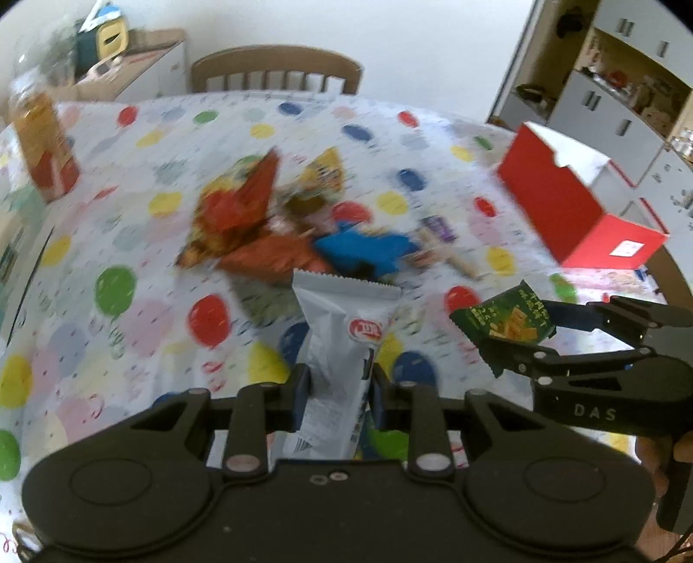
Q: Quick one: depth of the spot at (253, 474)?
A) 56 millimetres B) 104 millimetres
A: A
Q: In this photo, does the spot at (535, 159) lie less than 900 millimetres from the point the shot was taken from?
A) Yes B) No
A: A
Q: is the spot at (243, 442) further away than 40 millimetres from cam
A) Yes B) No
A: A
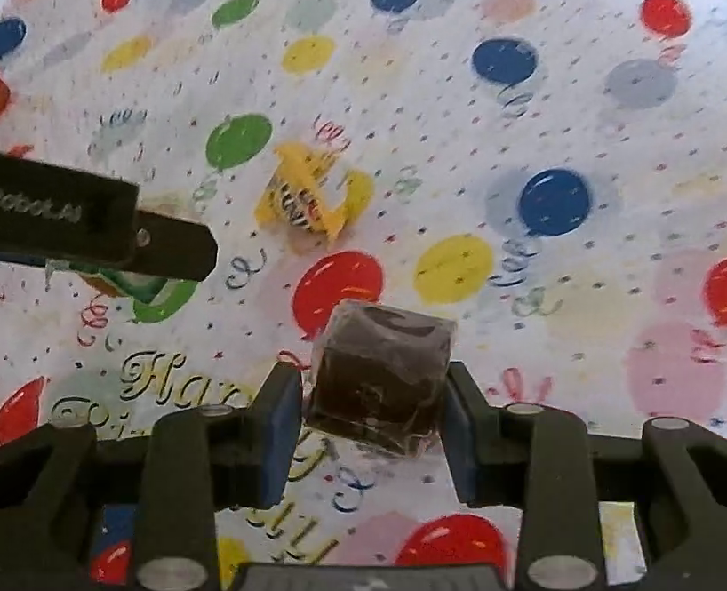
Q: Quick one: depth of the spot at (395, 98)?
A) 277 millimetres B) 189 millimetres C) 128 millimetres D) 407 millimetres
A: D
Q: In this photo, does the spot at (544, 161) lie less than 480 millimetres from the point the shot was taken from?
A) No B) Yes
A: B
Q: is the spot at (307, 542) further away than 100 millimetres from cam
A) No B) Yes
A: B
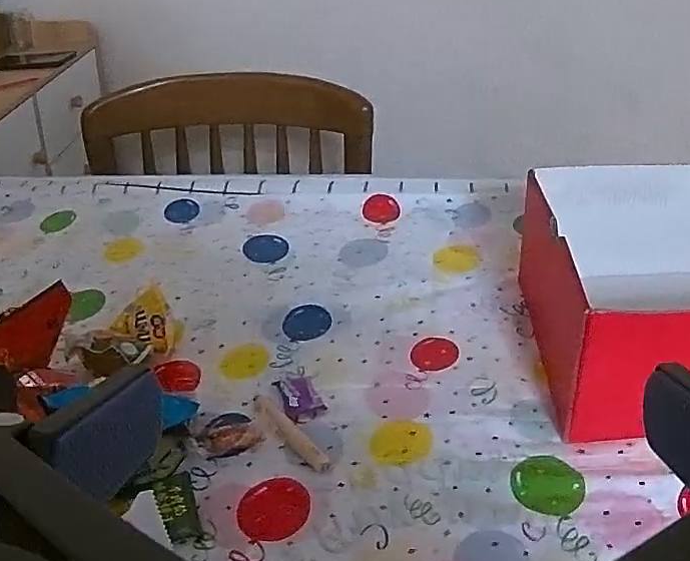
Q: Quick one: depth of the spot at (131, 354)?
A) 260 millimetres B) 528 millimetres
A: B
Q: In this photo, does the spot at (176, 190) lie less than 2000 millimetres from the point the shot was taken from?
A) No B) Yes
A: B
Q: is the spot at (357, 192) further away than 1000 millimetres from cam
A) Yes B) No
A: B
